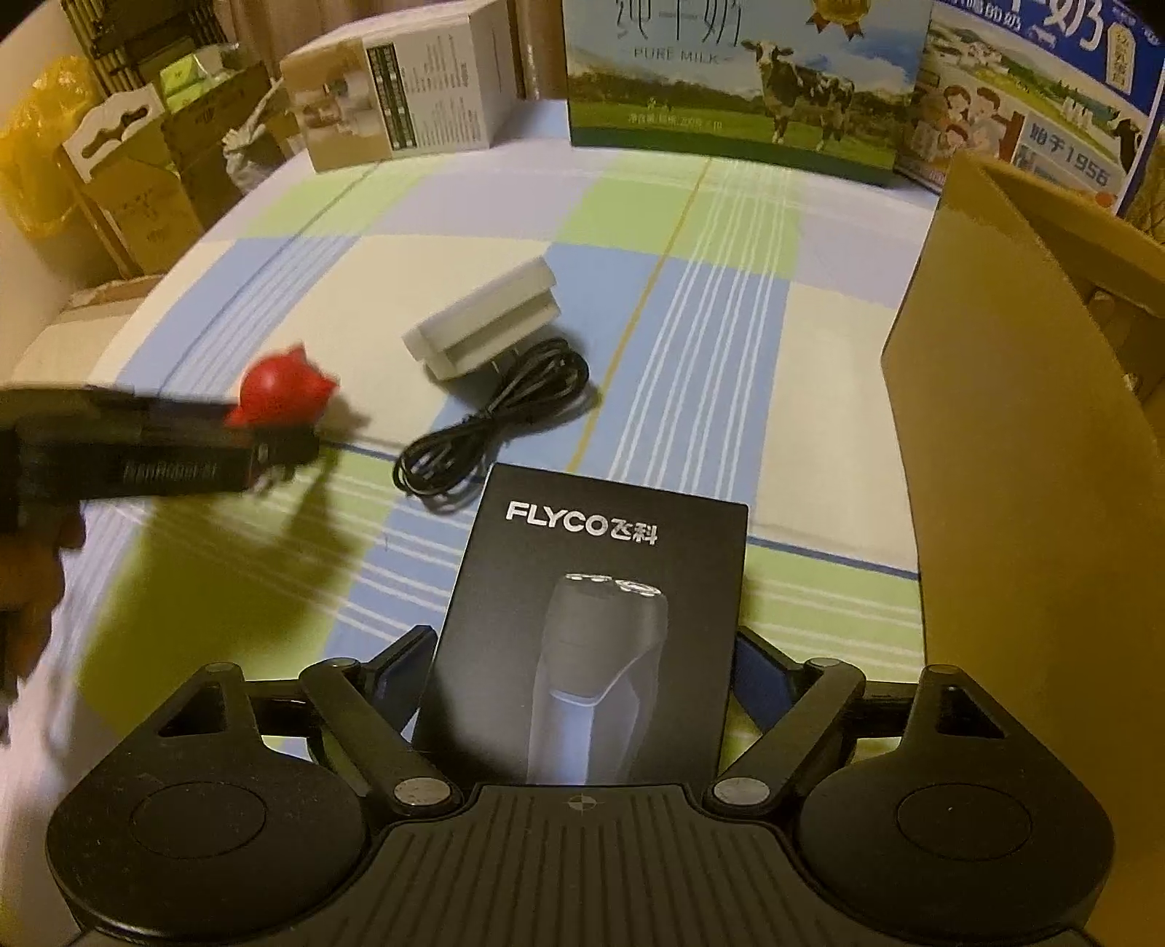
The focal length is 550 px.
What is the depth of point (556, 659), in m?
0.12
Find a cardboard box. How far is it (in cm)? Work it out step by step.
Pixel: (584, 662)
Edge pixels: (446, 621), (729, 665)
Apparent size = √((729 - 446)² + (665 - 621)²) = 286 px
True size ≈ 6.9 cm
Depth = focal length × true size / apparent size = 550 × 6.9 / 286 = 13.3 cm
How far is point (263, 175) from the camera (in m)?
0.78
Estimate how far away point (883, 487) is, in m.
0.21
